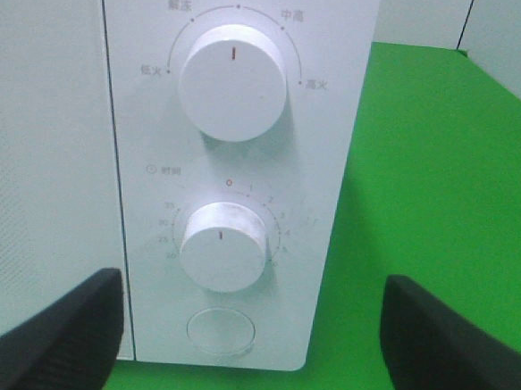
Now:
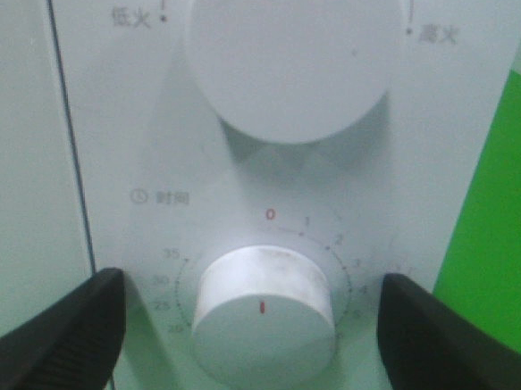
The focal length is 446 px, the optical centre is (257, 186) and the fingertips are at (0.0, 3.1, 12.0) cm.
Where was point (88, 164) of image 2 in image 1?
[123, 149]
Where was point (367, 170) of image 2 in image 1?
[284, 159]
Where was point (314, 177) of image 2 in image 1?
[253, 161]
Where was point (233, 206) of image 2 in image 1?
[207, 177]
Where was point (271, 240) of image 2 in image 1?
[229, 199]
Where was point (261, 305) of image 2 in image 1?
[220, 234]
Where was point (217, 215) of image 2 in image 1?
[197, 182]
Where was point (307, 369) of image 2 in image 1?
[249, 276]
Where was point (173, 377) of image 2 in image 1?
[169, 288]
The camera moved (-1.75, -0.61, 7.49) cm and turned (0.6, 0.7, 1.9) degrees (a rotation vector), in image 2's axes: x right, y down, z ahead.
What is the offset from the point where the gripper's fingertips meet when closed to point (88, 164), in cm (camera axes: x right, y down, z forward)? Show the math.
In image 1: (123, 149)
Lens distortion: small
Corrected for the turn = (123, 149) rotated by (-0.6, -0.7, -1.9) degrees = (116, 158)
Shift in x = 116 - 88 = 28 px
Pixels from centre = 116 - 257 = -141 px
Depth = (focal length * move right - pixels from centre * move ahead) / shift = (446 * (-1.75) - (-141) * 7.49) / 28 = (-780.5 - (-1056.09)) / 28 = 275.59 / 28 = 9.8 cm
Right of the camera = (x - centre x) * depth / focal length = (88 - 257) * 9.8 / 446 = -3.7 cm
Down from the camera = (y - centre y) * depth / focal length = (164 - 186) * 9.8 / 446 = -0.5 cm
Offset = (right, down, depth) - fingertips = (-3.7, -0.5, 9.8) - (0.0, 3.1, 12.0) = (-3.7, -3.6, -2.2) cm
Between the fingers? no
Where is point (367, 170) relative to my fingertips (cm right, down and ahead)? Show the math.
In image 1: (284, 159)
Lens distortion: small
Corrected for the turn = (284, 159) rotated by (-0.6, -0.7, -1.9) degrees = (278, 163)
Shift in x = 278 - 367 = -89 px
Pixels from centre = 278 - 257 = 21 px
Depth = (focal length * move right - pixels from centre * move ahead) / shift = (446 * (-1.75) - 21 * 7.49) / (-89) = (-780.5 - 157.29) / (-89) = -937.79 / (-89) = 10.5 cm
Right of the camera = (x - centre x) * depth / focal length = (367 - 257) * 10.5 / 446 = 2.6 cm
Down from the camera = (y - centre y) * depth / focal length = (170 - 186) * 10.5 / 446 = -0.4 cm
Offset = (right, down, depth) - fingertips = (2.6, -0.4, 10.5) - (0.0, 3.1, 12.0) = (2.6, -3.5, -1.5) cm
Between the fingers? no
